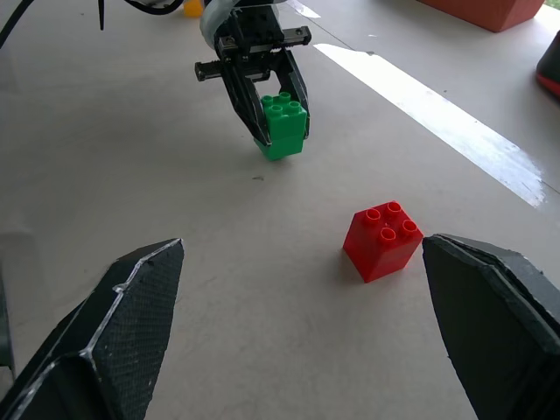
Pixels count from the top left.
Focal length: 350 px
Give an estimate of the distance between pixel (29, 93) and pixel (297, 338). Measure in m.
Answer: 0.335
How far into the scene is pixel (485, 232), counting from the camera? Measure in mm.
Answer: 241
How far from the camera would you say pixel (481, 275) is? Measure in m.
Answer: 0.071
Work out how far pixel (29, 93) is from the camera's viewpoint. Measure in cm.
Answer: 32.6
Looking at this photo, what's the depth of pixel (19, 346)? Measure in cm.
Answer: 18.1
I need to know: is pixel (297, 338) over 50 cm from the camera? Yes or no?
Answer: no
